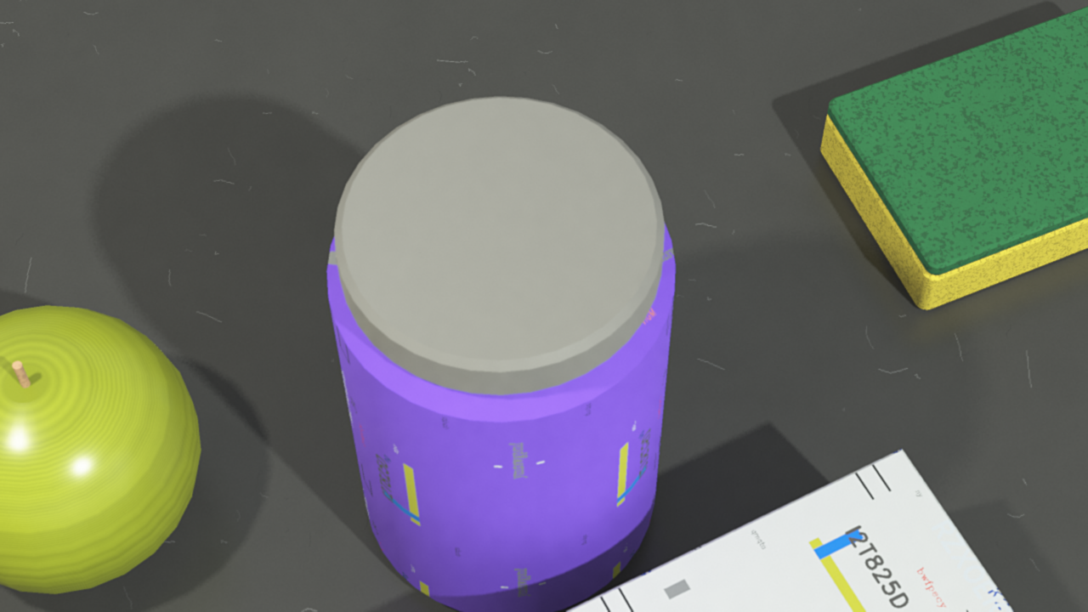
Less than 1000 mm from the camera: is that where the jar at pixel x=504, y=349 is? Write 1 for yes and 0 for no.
1
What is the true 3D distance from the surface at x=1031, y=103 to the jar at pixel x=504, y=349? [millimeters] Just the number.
258
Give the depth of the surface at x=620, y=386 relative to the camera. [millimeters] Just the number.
494
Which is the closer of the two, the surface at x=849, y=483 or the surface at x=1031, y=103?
surface at x=849, y=483
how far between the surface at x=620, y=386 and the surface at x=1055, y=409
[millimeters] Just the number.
194
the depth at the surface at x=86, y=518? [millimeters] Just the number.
548
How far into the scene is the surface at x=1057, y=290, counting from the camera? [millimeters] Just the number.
652
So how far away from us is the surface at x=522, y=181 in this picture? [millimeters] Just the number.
498
